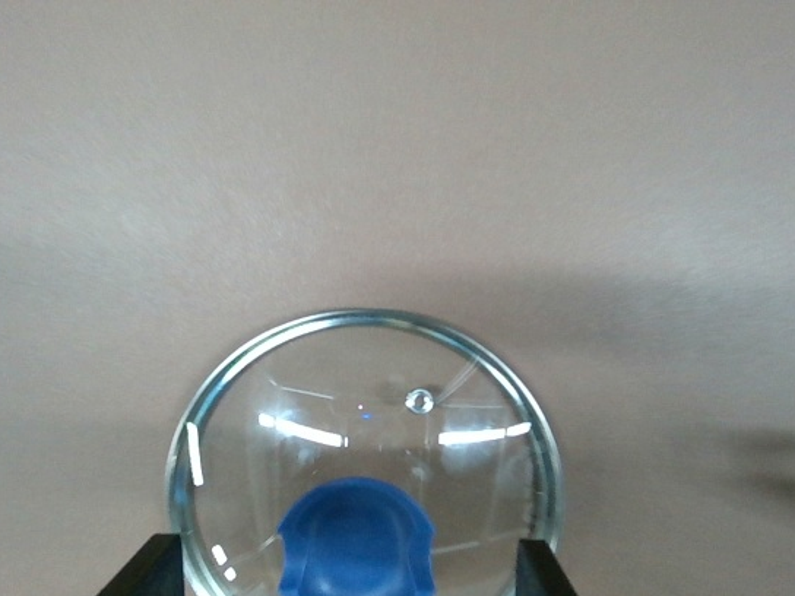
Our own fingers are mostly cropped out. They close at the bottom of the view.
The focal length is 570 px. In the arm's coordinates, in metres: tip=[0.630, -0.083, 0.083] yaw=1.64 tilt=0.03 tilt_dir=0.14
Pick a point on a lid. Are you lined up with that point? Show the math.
Lid: at (363, 463)
Spot straight below the gripper: (356, 519)
Error right in the picture ≈ 0.000 m
Error up in the picture ≈ 0.004 m
Picture right, in the arm's axes = (cos(yaw), sin(yaw)) = (cos(1.64), sin(1.64)) = (-0.069, 0.998)
Picture up, in the arm's axes = (-sin(yaw), cos(yaw)) = (-0.998, -0.069)
Move = error right × picture right + error up × picture up = 0.000 × (-0.069, 0.998) + 0.004 × (-0.998, -0.069) = (-0.004, 0.000) m
New position = tip + move = (0.630, -0.083) + (-0.004, 0.000) = (0.626, -0.083) m
Distance to move = √((-0.004)² + 0.000²) = 0.004 m
Lined up (within 0.02 m)? 0.004 < 0.02, so yes
